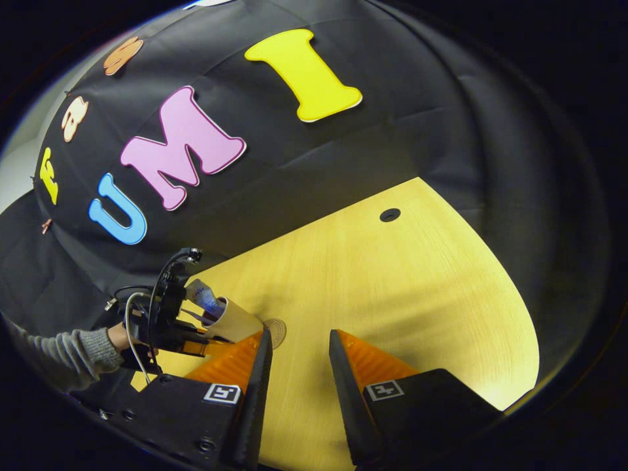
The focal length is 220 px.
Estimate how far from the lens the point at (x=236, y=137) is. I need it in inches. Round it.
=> ~17 in.
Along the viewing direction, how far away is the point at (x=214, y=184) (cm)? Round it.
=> ~52 cm.
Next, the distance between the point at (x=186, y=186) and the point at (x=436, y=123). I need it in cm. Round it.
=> ~70 cm.
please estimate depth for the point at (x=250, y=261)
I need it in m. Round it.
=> ~0.67 m.
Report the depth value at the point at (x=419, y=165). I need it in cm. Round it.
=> ~48 cm.
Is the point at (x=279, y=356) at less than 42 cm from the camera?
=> Yes.
